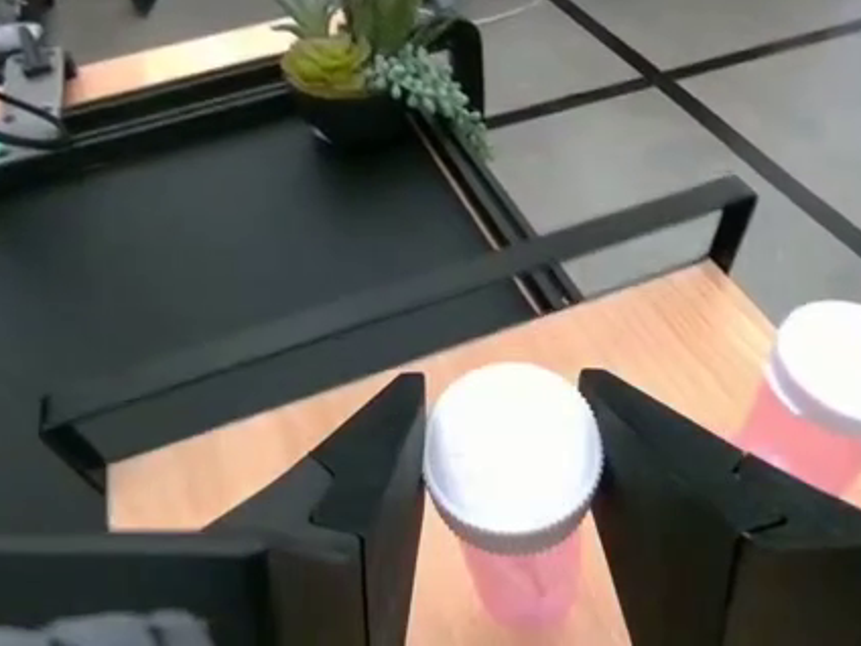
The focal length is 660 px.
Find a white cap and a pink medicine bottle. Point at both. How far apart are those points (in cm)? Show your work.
White cap: at (510, 449), depth ~ 10.0 cm
Pink medicine bottle: at (849, 393), depth ~ 11.3 cm
Gap across the image ~ 6.1 cm
Depth gap = 11.3 - 10.0 = 1.3 cm
Distance = sqrt(gap across the image**2 + depth gap**2) = sqrt(6.1**2 + 1.3**2) = 6.2 cm
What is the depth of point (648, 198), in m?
1.757
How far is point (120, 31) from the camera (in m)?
2.614
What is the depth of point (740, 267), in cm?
156.8
